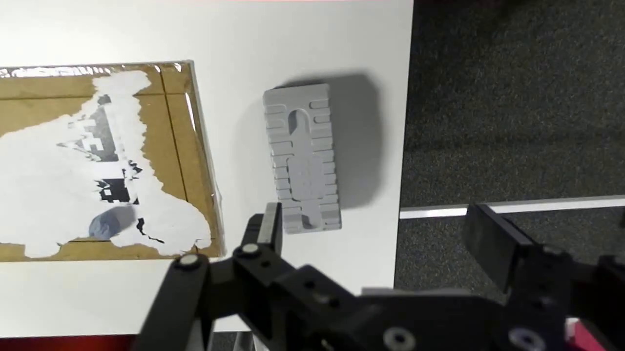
1. How long is the grey block please? I need it in centimetres.
Approximately 12.3 cm.
2. What's the distance from my viewpoint to the white table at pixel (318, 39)? I need it in centimetres.
Somewhere near 29.4 cm.
3. what is distance of the cardboard sheet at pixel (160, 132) to the camera
I need it in centimetres.
Around 32.7 cm.
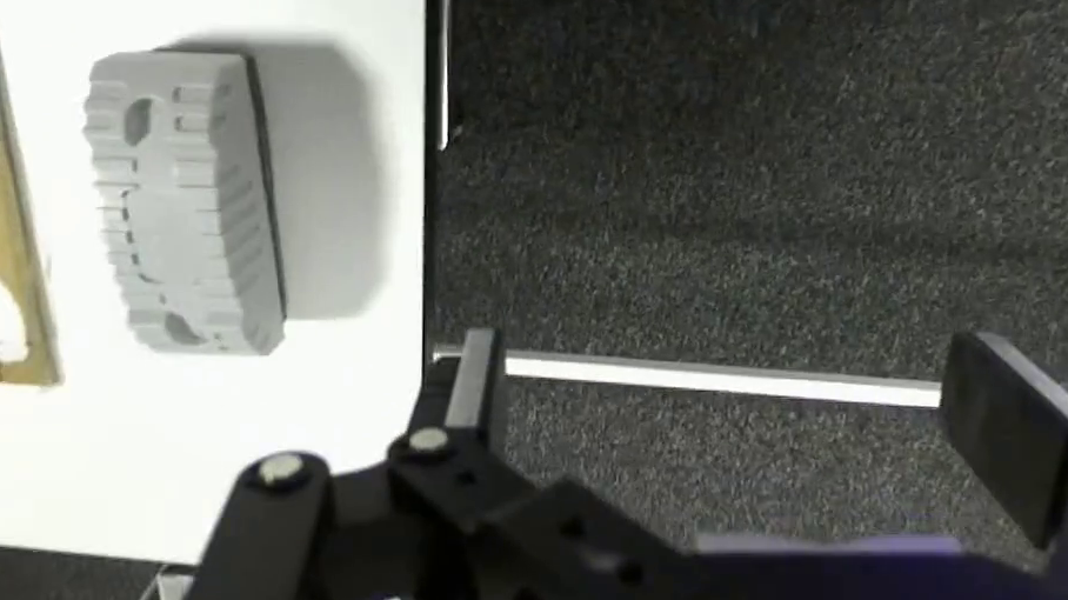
4. How long is the ribbed grey block please? I need it in centimetres.
Approximately 12.6 cm.
5. What's the distance from my viewpoint to the ribbed grey block? I need it in centimetres.
Somewhere near 33.2 cm.
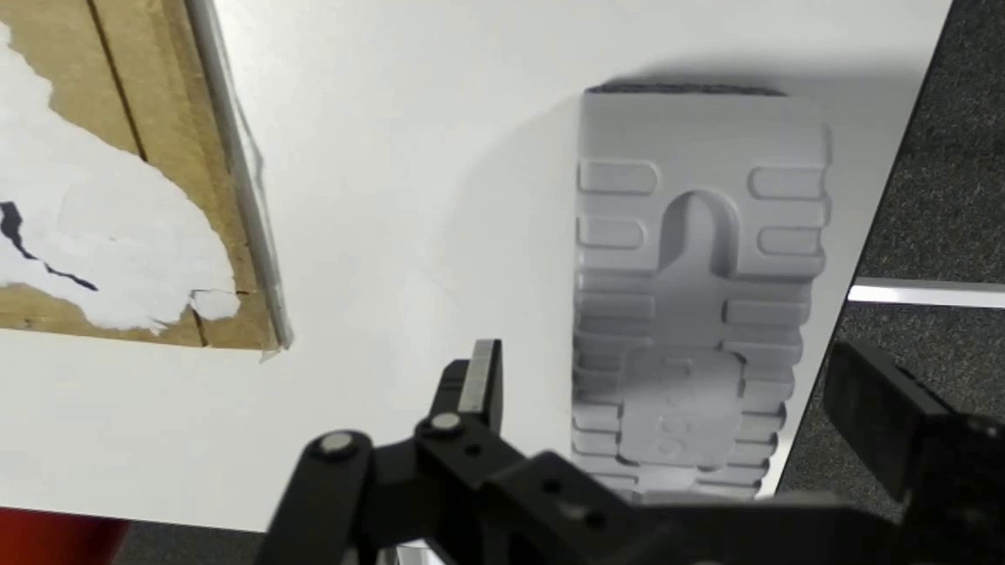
6. How long is the grey whiteboard eraser please? I need it in centimetres.
Approximately 10.7 cm.
7. What's the distance from my viewpoint to the worktop? I need it in centimetres.
Somewhere near 19.8 cm.
